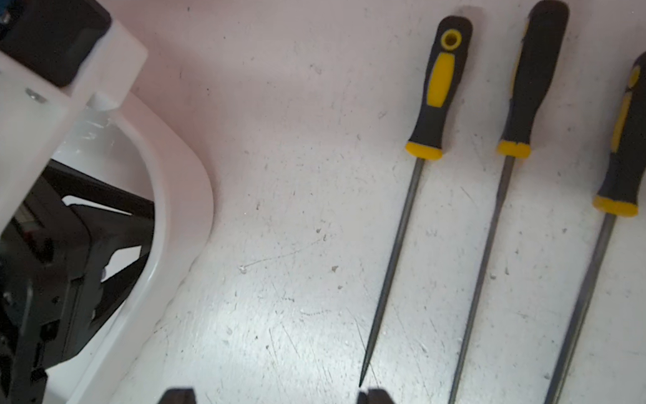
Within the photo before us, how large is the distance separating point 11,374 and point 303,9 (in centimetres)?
20.6

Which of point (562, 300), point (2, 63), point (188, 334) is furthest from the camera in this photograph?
point (188, 334)

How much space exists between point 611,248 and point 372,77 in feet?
0.419

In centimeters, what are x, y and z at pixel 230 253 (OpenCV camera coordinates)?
(-5.7, 2.8, 24.9)

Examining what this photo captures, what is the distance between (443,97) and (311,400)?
0.165 m

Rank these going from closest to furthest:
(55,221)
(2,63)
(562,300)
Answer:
(2,63)
(55,221)
(562,300)

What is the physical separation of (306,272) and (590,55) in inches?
6.47

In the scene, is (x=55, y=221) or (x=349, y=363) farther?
(x=349, y=363)

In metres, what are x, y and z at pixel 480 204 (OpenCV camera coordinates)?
(0.073, 0.001, 0.208)

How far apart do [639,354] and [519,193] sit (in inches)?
2.99

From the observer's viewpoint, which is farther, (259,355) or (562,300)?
(259,355)

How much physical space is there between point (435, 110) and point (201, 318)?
0.177 m

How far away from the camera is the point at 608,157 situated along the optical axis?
0.629 ft

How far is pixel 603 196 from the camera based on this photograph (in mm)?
183

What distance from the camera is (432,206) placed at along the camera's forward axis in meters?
0.214

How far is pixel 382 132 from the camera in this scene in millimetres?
219

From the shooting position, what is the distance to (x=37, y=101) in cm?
13.7

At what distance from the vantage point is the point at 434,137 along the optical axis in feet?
0.660

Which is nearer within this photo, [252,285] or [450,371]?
[450,371]

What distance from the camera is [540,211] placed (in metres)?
0.201

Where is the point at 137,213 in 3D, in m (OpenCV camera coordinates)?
(-0.098, 0.006, 0.211)

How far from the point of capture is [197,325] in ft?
0.850

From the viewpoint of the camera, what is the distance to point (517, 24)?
19.9cm
